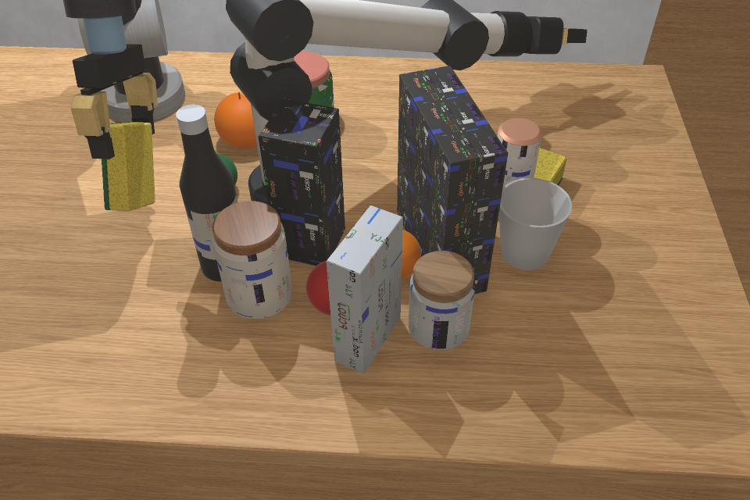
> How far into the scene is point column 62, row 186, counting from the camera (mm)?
1042 mm
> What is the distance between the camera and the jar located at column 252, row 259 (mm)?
799 mm
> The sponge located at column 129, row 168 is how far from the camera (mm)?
882 mm
